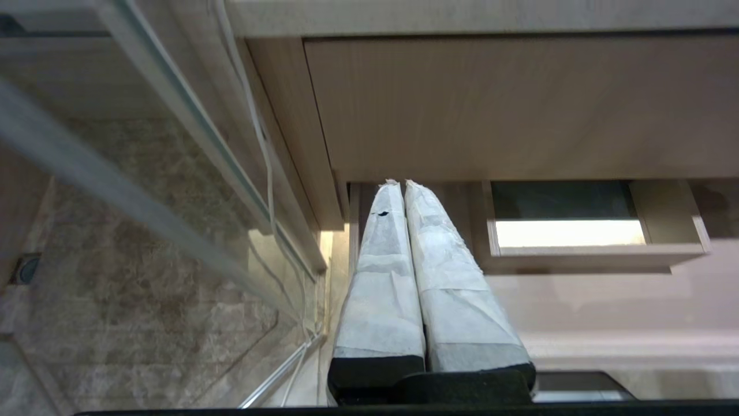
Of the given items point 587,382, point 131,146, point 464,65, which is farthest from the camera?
point 587,382

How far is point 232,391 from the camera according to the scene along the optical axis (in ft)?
3.031

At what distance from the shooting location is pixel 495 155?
59.2cm

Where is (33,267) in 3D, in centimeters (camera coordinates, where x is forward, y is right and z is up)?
(106.9, -96.3, -12.8)

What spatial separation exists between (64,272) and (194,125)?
1.025 metres

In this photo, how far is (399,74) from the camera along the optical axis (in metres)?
0.423

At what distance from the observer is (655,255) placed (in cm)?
70.1

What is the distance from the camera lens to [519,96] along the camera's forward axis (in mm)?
458

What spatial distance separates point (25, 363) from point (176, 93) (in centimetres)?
108.3

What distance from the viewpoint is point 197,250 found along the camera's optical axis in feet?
1.119

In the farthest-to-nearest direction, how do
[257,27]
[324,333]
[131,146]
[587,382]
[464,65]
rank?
[324,333]
[587,382]
[464,65]
[257,27]
[131,146]

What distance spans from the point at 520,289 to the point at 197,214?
0.668 m

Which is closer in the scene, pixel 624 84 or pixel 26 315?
pixel 624 84

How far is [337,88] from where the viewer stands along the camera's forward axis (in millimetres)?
446

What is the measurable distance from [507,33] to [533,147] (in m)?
0.246

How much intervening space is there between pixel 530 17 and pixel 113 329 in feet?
3.793

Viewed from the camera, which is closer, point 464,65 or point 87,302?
point 464,65

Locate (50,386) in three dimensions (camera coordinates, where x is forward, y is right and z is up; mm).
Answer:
(945, -804, -415)

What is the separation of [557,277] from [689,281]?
0.916ft

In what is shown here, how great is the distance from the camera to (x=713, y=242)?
0.812m

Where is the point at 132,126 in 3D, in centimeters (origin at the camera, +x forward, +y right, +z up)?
(26.2, -16.8, 6.8)

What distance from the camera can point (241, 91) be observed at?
1.242 ft
